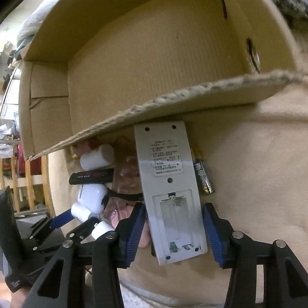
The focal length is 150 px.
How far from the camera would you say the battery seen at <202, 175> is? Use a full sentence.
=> The estimated depth of the battery seen at <202, 175> from the camera is 10.2 cm.
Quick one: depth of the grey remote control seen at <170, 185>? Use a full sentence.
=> In this image, the depth of the grey remote control seen at <170, 185> is roughly 9.9 cm.
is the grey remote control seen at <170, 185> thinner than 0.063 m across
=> Yes
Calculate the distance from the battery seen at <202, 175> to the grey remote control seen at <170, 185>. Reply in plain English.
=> Straight-line distance, the battery seen at <202, 175> to the grey remote control seen at <170, 185>: 2.3 cm.
